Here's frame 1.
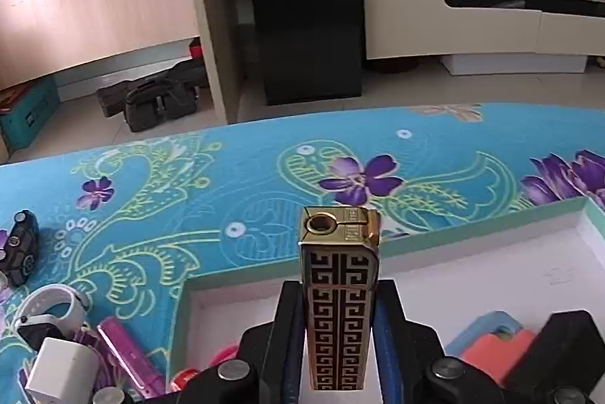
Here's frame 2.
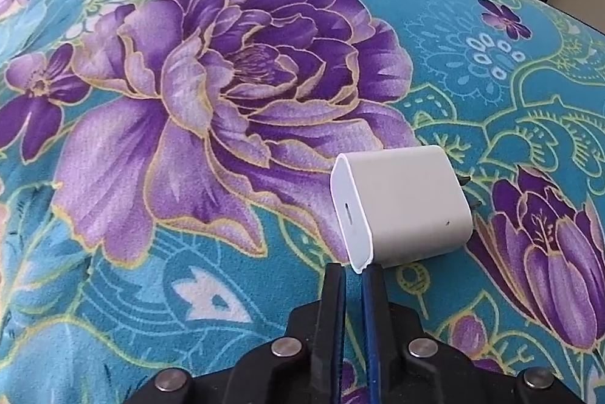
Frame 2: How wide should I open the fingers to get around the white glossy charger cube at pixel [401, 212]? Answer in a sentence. I'd say 4.8 cm.
